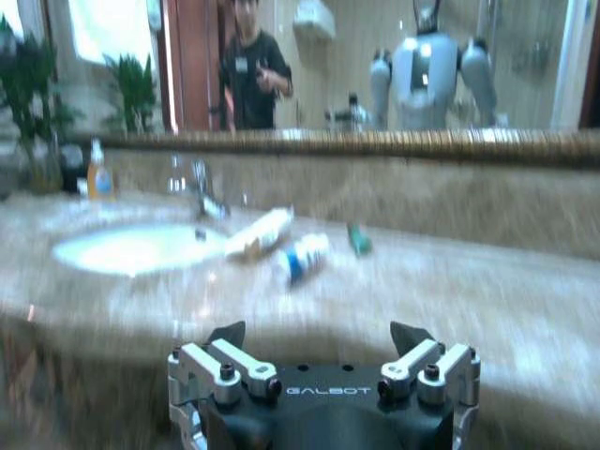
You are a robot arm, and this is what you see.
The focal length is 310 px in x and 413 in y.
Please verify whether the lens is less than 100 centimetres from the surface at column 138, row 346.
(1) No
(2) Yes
(2)
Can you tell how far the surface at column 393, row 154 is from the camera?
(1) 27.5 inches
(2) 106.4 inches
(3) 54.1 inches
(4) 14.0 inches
(1)
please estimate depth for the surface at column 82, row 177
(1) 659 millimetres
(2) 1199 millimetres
(2)
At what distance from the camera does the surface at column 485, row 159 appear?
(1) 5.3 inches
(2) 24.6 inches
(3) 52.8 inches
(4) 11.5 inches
(2)
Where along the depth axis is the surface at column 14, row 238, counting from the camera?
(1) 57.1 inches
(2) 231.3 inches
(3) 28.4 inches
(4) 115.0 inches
(3)
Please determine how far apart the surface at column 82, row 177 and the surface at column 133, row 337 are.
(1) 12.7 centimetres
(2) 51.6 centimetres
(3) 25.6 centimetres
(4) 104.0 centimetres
(4)
